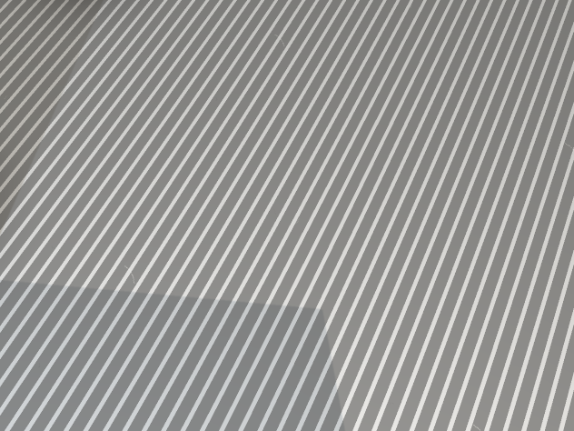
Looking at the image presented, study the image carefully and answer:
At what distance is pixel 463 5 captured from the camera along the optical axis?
0.643 meters

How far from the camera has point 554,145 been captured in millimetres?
571

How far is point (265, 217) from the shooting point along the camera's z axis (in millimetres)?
517

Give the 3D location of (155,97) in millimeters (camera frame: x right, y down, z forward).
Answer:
(-94, -84, 564)

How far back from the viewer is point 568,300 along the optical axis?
0.503 m

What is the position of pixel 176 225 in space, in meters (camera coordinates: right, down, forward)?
(-0.071, 0.006, 0.508)

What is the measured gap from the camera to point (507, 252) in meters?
0.519

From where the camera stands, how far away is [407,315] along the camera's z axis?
48.8 cm

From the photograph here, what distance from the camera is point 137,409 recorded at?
44.1 centimetres

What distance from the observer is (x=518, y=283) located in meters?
0.507

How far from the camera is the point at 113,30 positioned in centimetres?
59.6
